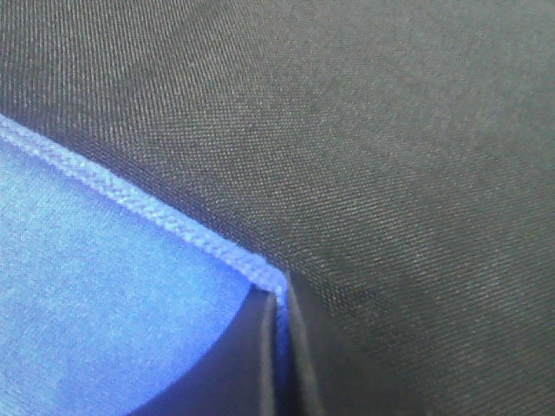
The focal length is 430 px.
- Pixel x=208, y=400 nearer to the lens than pixel x=221, y=326?
[1] No
[2] Yes
- [2] Yes
- Can you measure pixel x=221, y=326 to pixel x=323, y=360?
[1] 5.3 cm
[2] 14.6 cm
[3] 8.8 cm
- [1] 5.3 cm
- Which of these is closer to the viewer: pixel x=167, y=379 or pixel x=318, y=389?
[1] pixel x=318, y=389
[2] pixel x=167, y=379
- [1] pixel x=318, y=389
